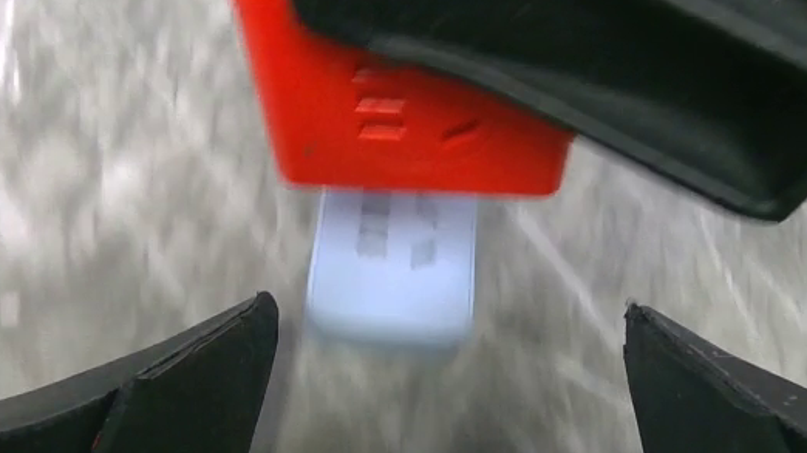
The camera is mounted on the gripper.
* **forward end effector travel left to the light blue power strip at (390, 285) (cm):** 1.0
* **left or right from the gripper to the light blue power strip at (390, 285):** left
